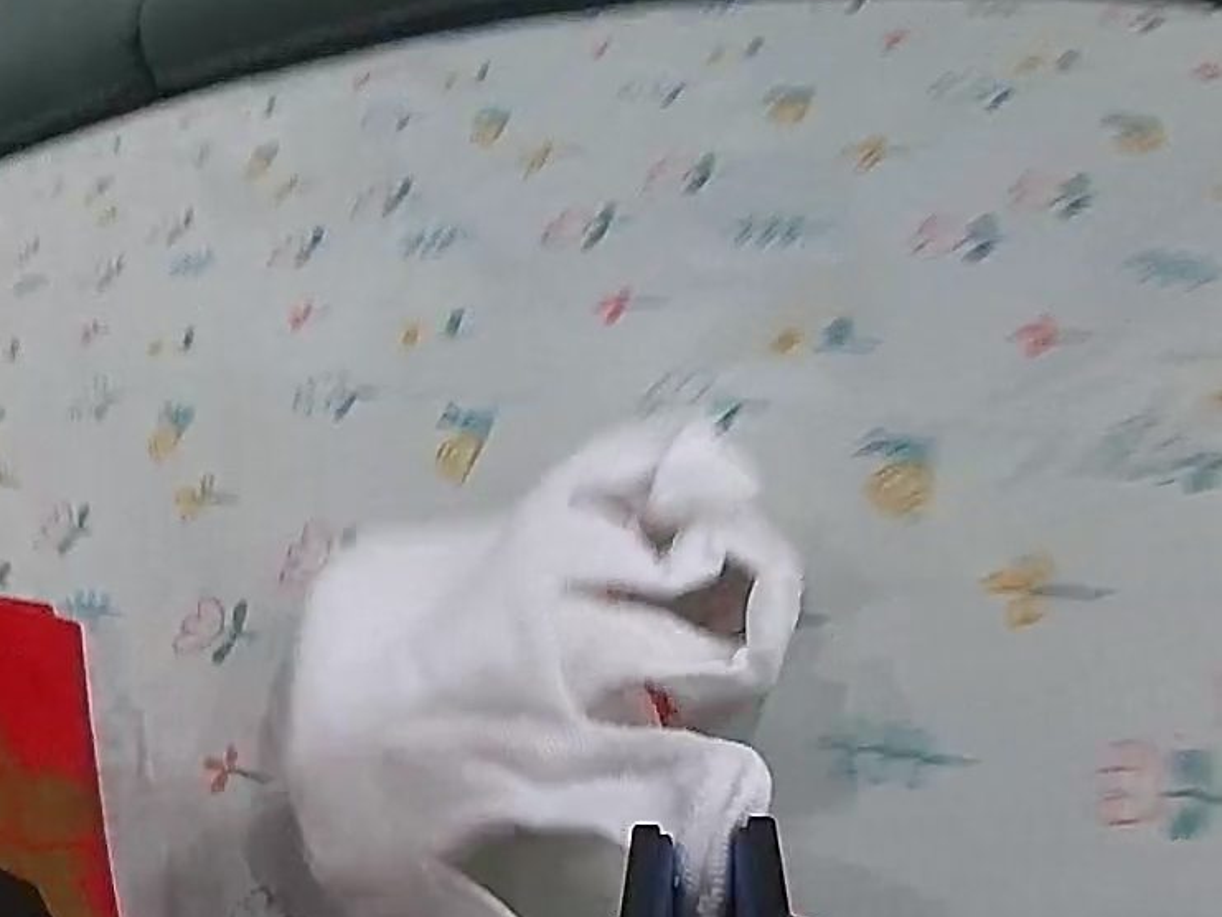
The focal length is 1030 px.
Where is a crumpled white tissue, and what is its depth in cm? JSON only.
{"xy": [520, 685], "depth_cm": 15.0}
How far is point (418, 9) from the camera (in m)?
0.65
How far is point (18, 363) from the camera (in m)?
0.29
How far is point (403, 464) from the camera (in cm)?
22.0
